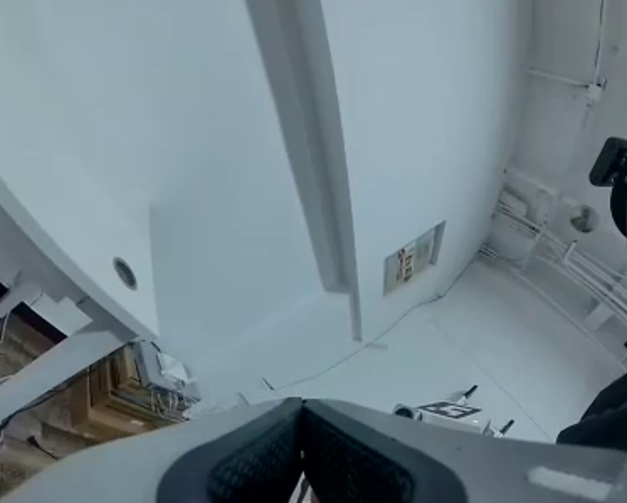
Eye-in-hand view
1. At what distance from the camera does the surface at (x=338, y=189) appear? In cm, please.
approx. 106.1cm
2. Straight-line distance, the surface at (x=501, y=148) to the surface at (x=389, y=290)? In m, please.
approx. 1.283m
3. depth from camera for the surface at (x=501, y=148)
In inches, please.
approx. 59.8in
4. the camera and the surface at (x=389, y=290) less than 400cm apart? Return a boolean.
true
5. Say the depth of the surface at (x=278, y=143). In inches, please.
approx. 35.4in
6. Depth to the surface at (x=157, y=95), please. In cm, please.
approx. 61.0cm
